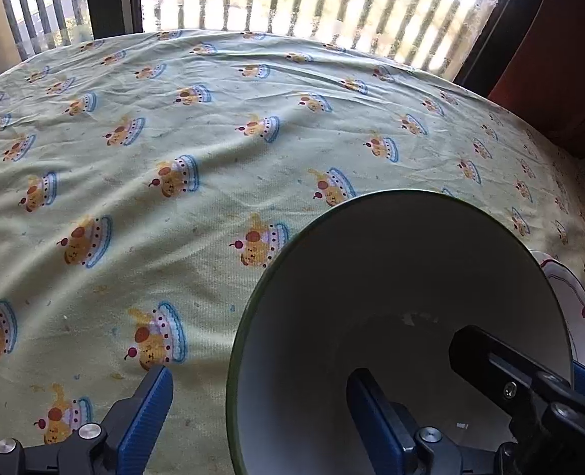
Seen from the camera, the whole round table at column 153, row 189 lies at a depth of 19.2cm.
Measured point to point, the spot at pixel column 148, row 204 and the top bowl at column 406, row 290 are 16.2cm apart.
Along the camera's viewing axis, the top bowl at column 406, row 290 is 11.8cm out.
